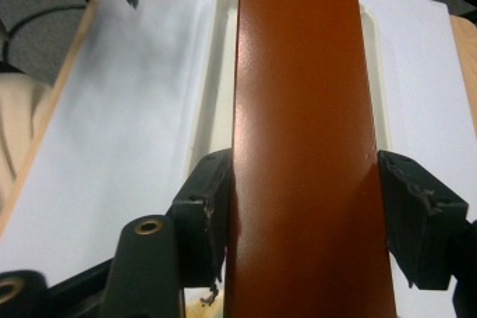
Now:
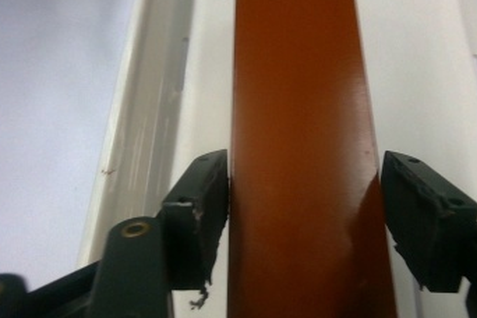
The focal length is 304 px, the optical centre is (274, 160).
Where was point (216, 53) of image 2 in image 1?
[231, 100]
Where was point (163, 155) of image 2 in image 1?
[205, 146]
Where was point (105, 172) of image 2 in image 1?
[191, 148]
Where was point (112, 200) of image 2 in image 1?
[192, 161]
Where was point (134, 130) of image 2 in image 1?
[198, 133]
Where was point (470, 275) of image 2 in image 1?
on the gripper
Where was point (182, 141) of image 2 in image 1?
[213, 141]
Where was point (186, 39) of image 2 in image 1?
[216, 91]
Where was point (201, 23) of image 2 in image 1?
[224, 83]
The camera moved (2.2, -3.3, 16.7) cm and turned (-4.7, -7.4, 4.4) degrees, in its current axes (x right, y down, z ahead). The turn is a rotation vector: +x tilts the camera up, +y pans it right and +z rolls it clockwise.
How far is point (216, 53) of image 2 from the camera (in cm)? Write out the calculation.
Match in image 1: (231, 100)
Lens distortion: small
Without the rotation = (231, 100) rotated by (4.7, 7.4, -4.4) degrees = (265, 76)
Shift in x = 265 - 216 = 49 px
Pixels from centre = 265 - 274 = -9 px
Depth = (focal length * move right - pixels from centre * move ahead) / shift = (304 * 2.2 - (-9) * 16.7) / 49 = (668.8 - (-150.3)) / 49 = 819.1 / 49 = 16.7 cm
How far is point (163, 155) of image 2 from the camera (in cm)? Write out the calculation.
Match in image 1: (205, 146)
Lens distortion: small
Without the rotation = (205, 146) rotated by (4.7, 7.4, -4.4) degrees = (243, 125)
Shift in x = 243 - 163 = 80 px
Pixels from centre = 243 - 274 = -31 px
Depth = (focal length * move right - pixels from centre * move ahead) / shift = (304 * 2.2 - (-31) * 16.7) / 80 = (668.8 - (-517.7)) / 80 = 1186.5 / 80 = 14.8 cm
